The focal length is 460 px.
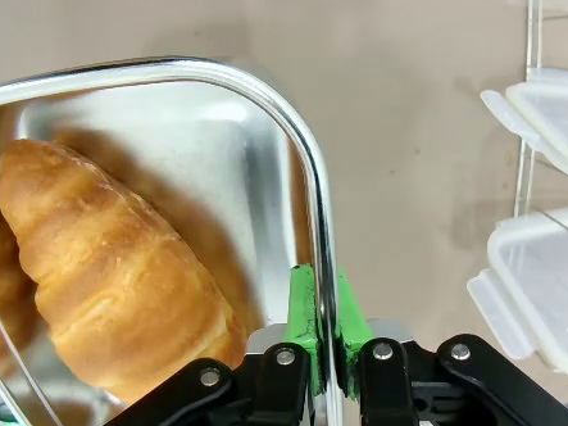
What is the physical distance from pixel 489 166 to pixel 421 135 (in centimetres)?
6.4

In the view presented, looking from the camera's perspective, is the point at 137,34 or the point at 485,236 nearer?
the point at 137,34

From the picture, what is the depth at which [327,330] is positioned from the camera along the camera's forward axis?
0.127 metres

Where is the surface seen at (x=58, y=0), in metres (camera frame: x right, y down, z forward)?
(-0.191, -0.172, 0.329)

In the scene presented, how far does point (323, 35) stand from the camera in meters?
0.329

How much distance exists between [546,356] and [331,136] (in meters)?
0.221

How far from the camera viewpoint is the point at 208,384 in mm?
98

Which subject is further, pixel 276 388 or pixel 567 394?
pixel 567 394

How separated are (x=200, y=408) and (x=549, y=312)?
247mm

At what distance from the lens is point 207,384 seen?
9.8 centimetres

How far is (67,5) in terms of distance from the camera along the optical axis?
0.330m

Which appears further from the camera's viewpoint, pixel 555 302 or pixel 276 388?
pixel 555 302

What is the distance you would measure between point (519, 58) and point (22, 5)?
41.9 cm

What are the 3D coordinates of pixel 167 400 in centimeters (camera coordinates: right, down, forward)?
(-2.5, 4.0, 9.3)

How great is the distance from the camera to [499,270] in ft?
0.950

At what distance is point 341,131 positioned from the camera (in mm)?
353

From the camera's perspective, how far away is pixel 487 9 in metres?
0.312
